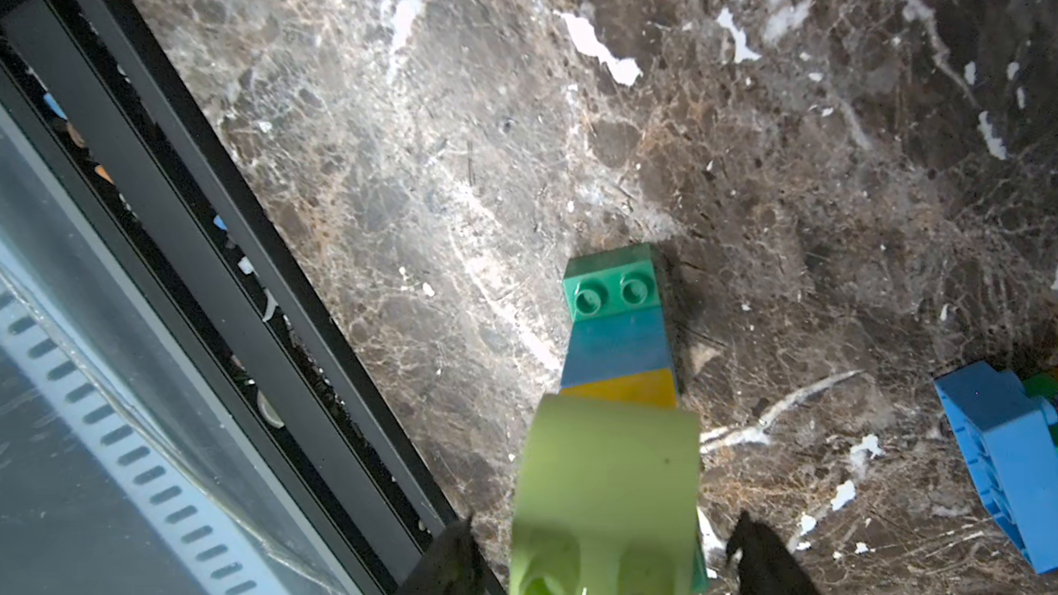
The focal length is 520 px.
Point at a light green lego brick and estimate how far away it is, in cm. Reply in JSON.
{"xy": [609, 282], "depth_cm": 17.7}
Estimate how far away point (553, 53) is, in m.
0.175
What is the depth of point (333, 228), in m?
0.198
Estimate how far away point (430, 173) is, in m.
0.189
